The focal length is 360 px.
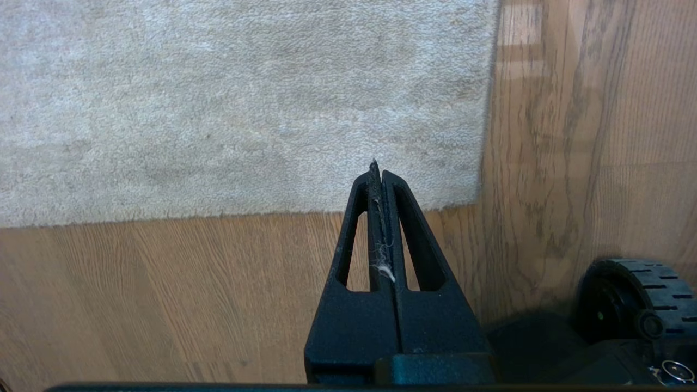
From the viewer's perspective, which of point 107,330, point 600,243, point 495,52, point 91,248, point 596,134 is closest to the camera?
point 495,52

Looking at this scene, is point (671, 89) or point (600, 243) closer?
point (671, 89)

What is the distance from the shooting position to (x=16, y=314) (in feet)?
1.96

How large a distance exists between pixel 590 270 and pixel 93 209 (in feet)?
2.33

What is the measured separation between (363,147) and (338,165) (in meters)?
0.04

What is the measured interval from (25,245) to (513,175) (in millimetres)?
720

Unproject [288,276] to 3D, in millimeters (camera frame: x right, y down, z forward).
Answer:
(-93, 110, 533)

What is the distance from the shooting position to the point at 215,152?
44.8 centimetres

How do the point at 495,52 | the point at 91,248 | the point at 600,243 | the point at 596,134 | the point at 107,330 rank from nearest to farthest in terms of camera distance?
the point at 495,52
the point at 596,134
the point at 600,243
the point at 91,248
the point at 107,330

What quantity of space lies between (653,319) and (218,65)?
56.9 cm

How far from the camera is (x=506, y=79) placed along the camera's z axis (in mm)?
411

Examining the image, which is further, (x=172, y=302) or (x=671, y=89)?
(x=172, y=302)

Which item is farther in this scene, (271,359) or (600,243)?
(271,359)

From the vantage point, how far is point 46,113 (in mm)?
439

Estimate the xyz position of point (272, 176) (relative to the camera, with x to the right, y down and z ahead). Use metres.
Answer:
(-0.101, -0.034, 0.457)

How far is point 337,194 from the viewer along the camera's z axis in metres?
0.46

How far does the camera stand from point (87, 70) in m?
0.41

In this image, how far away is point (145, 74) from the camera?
0.41m

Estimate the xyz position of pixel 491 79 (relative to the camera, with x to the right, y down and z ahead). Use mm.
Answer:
(163, -143, 409)

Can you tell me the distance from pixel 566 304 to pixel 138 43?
677 mm

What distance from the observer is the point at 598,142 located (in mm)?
435

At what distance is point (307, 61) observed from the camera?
0.40 meters

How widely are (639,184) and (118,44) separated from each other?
66.2 cm
